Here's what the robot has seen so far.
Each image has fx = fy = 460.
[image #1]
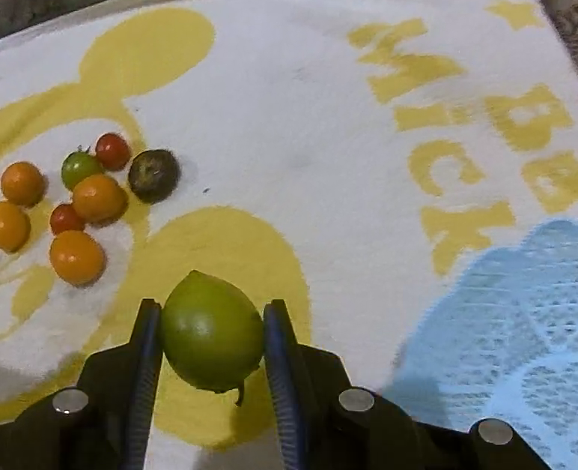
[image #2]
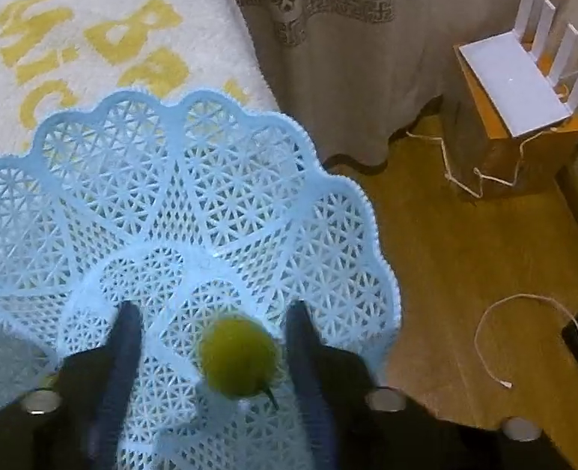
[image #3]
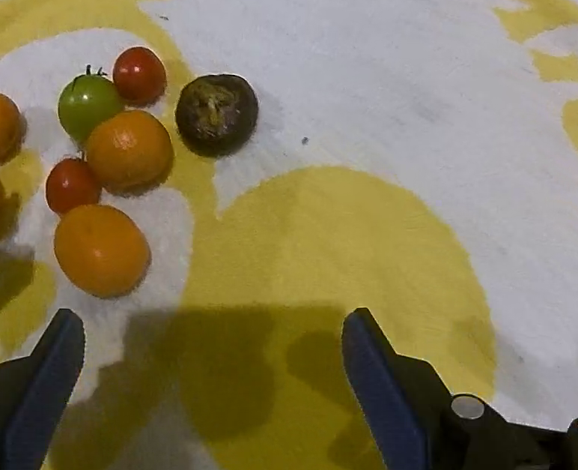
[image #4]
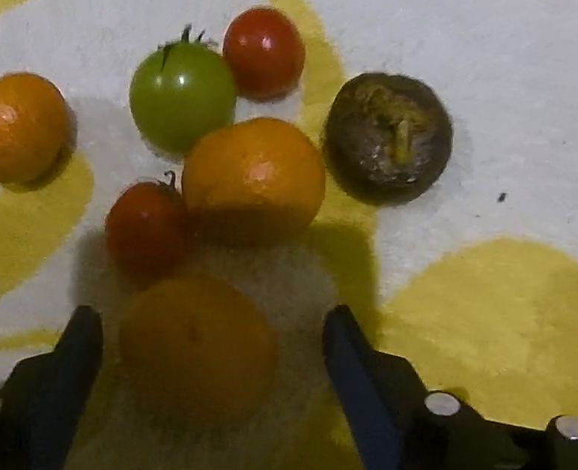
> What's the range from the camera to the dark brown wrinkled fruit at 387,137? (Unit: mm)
123 millimetres.
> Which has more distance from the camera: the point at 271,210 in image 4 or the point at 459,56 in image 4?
The point at 459,56 in image 4.
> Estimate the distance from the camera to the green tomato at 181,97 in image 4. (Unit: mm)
121 millimetres.
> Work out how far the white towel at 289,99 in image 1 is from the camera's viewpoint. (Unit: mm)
342 millimetres.
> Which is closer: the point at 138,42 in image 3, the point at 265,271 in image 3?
The point at 265,271 in image 3.
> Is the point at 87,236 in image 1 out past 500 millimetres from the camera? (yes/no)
No.
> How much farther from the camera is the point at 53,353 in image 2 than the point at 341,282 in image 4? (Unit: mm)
74 millimetres.
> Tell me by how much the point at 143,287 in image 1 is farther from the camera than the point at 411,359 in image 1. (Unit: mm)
112 millimetres.
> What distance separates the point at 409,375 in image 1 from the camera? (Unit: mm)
188 millimetres.
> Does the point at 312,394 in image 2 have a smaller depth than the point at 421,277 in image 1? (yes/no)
Yes.
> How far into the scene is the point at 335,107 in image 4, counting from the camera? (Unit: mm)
132 millimetres.
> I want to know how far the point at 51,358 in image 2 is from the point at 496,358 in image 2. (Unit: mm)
863 millimetres.
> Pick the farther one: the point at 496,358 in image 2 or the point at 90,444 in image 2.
The point at 496,358 in image 2.
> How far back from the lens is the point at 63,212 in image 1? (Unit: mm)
315 millimetres.
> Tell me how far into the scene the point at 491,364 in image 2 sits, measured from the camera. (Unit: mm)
845 millimetres.
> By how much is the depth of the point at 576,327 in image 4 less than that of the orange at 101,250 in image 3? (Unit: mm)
42 millimetres.
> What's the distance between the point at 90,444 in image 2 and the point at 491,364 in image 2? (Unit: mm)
925 millimetres.
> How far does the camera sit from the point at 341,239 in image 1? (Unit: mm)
284 millimetres.
